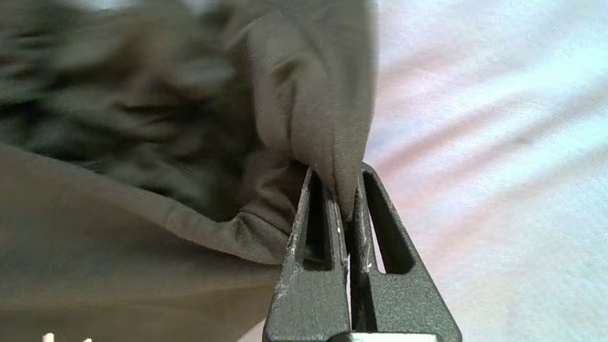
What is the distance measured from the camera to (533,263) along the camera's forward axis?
0.226 metres

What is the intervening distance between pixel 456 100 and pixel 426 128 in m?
0.028

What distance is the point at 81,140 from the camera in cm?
22.5

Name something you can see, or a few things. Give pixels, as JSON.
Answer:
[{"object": "garment", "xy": [312, 86]}]

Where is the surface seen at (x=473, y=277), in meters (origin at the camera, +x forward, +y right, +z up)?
(0.230, 0.121, -0.076)

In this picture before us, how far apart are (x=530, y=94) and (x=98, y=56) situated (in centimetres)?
29.2

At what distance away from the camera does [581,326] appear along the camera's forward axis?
0.231 metres

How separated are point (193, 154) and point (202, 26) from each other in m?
0.085

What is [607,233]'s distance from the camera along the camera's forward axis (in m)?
0.220

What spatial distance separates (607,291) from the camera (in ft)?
0.743

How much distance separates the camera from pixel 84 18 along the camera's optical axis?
22.9 cm

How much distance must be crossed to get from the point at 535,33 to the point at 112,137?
295mm

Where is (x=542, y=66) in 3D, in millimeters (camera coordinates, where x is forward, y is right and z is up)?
(214, 160, 70)

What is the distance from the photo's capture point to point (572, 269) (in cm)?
22.5

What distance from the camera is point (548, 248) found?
224 millimetres
